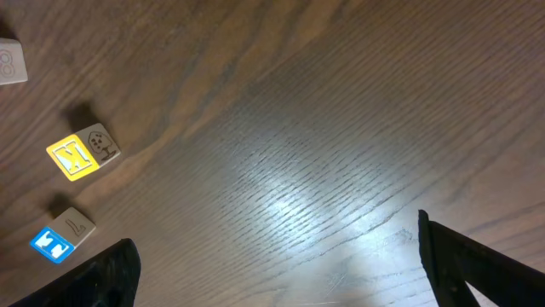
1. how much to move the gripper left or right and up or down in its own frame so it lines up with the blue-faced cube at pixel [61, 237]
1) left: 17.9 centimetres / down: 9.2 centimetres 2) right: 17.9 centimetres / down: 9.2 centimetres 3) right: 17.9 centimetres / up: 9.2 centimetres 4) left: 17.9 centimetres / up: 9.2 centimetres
1
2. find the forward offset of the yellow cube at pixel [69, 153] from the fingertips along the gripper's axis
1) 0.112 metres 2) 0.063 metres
1
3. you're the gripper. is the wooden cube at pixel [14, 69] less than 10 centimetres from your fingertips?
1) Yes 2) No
2
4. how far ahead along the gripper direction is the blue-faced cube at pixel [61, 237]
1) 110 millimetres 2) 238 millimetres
1
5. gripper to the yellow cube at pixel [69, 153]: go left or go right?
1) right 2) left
2
